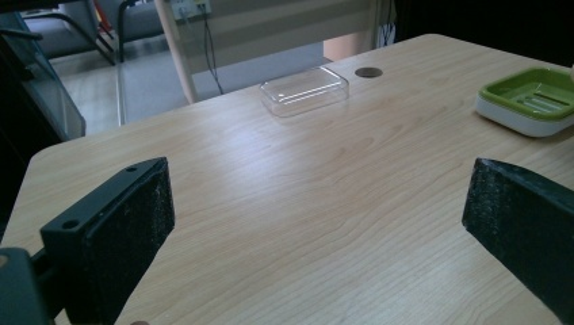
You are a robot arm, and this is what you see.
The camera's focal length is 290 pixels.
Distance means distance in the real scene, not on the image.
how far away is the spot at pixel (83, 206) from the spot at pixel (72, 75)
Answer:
Around 135.3 in.
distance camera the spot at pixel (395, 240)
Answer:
Its depth is about 10.2 in.
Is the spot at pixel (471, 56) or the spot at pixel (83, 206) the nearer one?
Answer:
the spot at pixel (83, 206)
